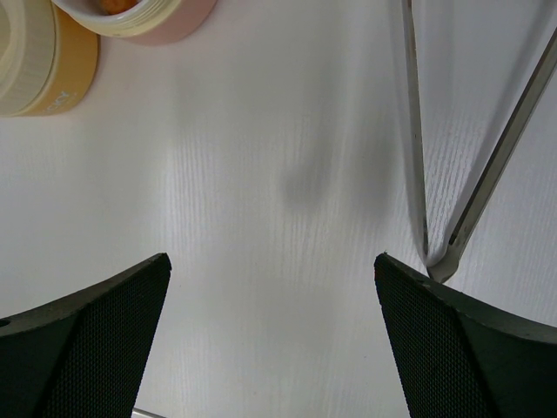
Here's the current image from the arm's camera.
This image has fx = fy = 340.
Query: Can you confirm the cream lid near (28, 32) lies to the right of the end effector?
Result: no
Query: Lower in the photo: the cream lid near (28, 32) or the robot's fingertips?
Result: the robot's fingertips
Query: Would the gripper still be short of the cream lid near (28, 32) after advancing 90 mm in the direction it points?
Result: yes
